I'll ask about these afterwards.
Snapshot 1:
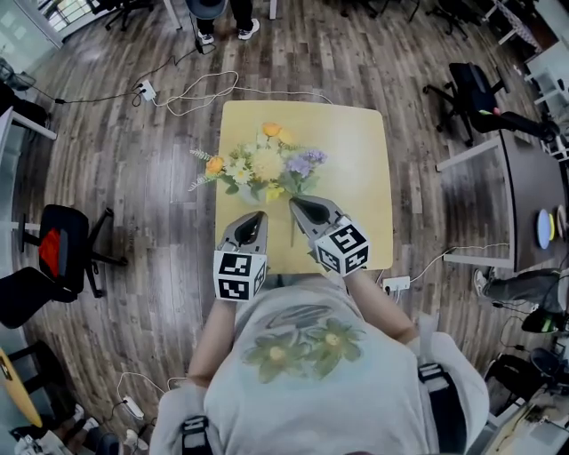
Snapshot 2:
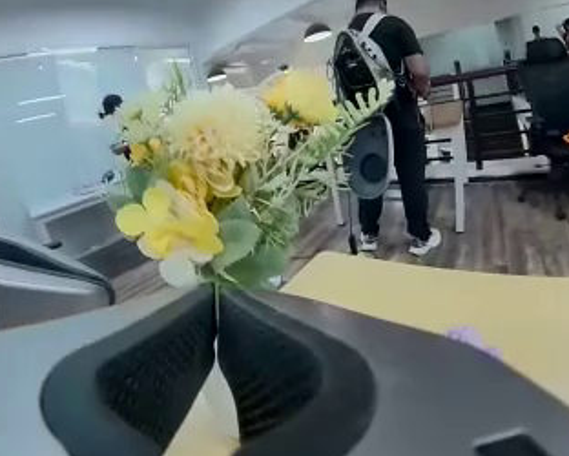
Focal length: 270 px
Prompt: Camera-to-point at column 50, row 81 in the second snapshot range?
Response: 2.13 m

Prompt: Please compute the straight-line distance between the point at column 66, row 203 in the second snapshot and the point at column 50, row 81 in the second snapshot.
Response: 1.72 m

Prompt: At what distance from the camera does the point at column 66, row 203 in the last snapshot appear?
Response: 1.88 m

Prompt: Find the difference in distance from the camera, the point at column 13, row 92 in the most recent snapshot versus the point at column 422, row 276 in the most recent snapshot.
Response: 1.33 m

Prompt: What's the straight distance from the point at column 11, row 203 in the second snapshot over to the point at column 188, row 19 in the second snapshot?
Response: 3.75 m

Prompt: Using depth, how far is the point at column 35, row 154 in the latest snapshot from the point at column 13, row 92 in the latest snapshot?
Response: 0.78 m

